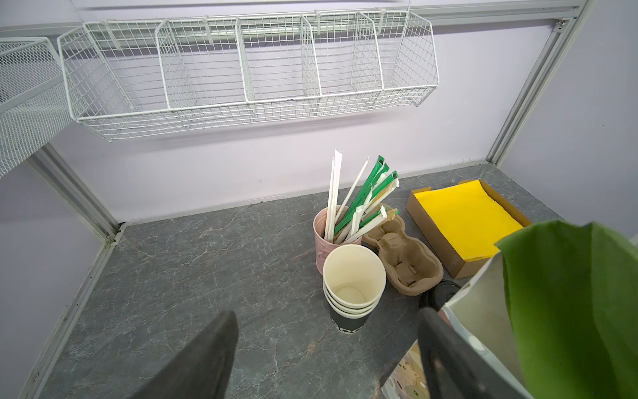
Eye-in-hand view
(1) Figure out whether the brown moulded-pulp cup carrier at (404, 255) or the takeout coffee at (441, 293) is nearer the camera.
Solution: takeout coffee
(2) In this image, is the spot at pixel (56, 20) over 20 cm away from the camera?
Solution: yep
